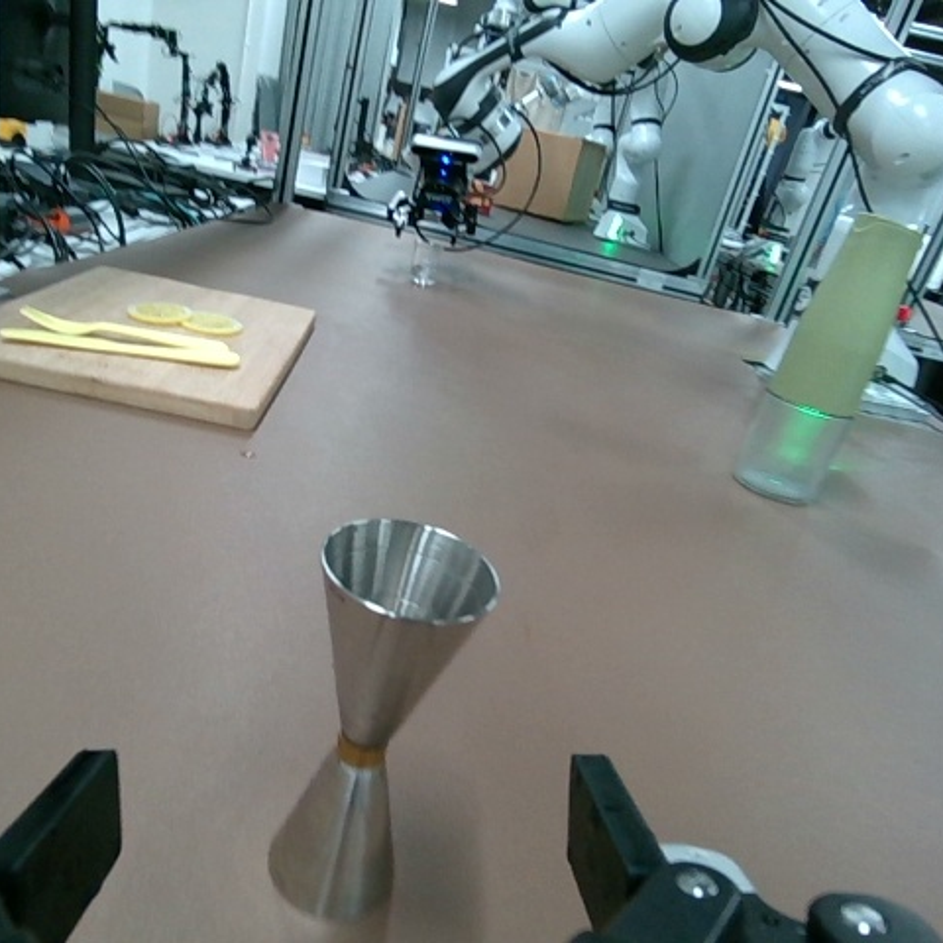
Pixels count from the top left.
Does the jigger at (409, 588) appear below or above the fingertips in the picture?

above

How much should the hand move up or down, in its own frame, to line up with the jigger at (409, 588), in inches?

1.1in up

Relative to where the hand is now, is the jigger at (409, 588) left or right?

right

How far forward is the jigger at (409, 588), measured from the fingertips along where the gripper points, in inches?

2.0in

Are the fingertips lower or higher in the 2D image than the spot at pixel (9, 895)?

higher

